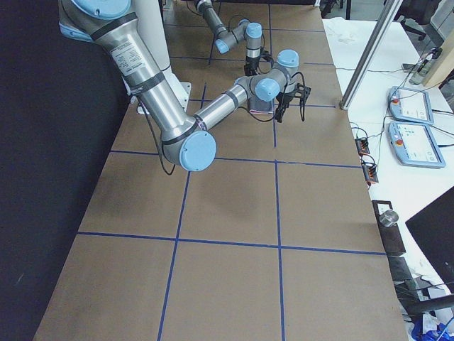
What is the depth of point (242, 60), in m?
1.707
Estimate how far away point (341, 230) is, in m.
1.043
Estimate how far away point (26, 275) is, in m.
0.907
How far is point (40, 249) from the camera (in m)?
0.968
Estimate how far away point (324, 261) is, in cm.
97.7
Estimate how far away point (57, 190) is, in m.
1.033
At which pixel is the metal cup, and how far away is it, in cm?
(387, 218), 108.4 cm
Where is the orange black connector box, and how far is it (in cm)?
(362, 143), 138.3 cm
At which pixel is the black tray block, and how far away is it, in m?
(391, 237), 1.066 m
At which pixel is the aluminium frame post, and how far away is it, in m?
(387, 13), 1.025 m
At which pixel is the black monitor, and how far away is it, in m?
(433, 228), 0.883 m
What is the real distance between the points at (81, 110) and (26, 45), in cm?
36.6
